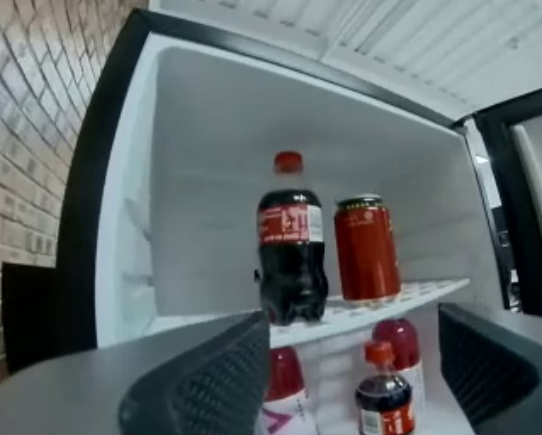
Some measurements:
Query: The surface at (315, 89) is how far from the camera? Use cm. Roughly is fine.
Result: 20 cm
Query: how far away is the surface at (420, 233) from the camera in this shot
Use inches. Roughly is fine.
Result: 13 in
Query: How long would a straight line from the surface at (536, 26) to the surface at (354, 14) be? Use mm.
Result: 1759 mm
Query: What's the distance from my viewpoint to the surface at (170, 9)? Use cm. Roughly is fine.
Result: 144 cm
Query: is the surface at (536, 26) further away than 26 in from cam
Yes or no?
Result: Yes
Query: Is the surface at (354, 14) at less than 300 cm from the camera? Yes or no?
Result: Yes
